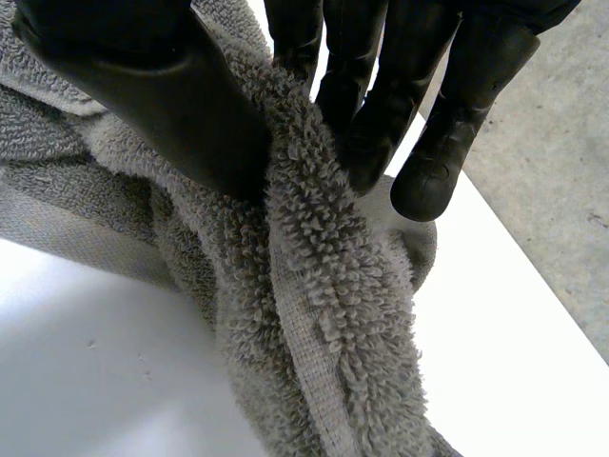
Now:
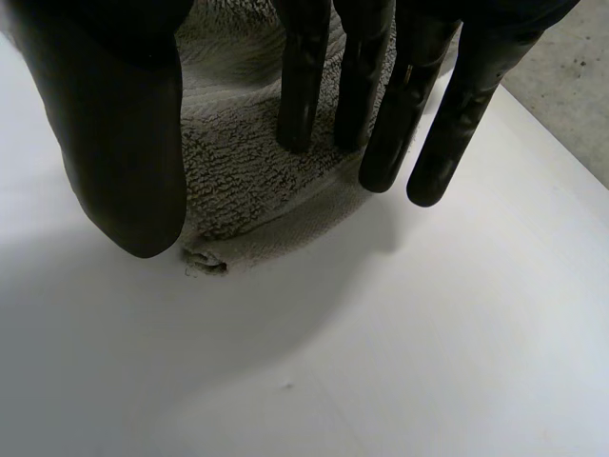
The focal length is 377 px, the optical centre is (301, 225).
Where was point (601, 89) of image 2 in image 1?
[502, 144]
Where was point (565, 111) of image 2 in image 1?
[477, 157]
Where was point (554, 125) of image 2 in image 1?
[468, 167]
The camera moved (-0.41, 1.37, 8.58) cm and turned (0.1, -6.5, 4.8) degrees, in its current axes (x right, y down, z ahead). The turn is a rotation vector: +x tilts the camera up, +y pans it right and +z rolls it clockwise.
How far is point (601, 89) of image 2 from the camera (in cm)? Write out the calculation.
Match in image 1: (502, 144)
Lens distortion: small
Without the rotation = (502, 144) rotated by (-0.1, 6.5, -4.8) degrees = (552, 119)
Disparity in x = 552 - 601 = -49 px
Pixels from centre = 552 - 301 = 251 px
Depth = (focal length · move right - pixels from centre · move ahead) / disparity = (377 · (-0.41) - 251 · 8.58) / (-49) = (-154.57 - 2153.58) / (-49) = -2308.15 / (-49) = 47.1 cm
